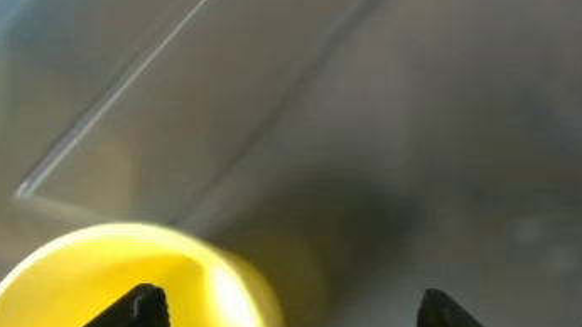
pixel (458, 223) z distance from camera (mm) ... 210
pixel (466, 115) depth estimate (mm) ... 214
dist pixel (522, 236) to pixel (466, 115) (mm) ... 50
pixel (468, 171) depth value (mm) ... 211
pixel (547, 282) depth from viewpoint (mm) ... 203
